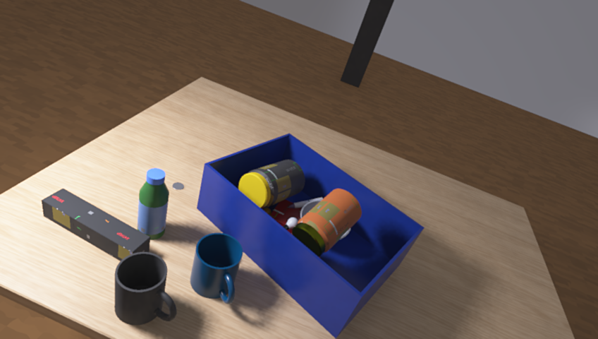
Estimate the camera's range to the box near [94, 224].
63.7 cm.
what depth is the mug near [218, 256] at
68.4 cm.
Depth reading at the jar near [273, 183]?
75.5 cm.
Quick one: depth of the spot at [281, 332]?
62.3 cm.
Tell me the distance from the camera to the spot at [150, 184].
63.5 cm.
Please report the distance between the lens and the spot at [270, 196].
75.5 cm.
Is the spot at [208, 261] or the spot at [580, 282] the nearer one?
The spot at [208, 261].
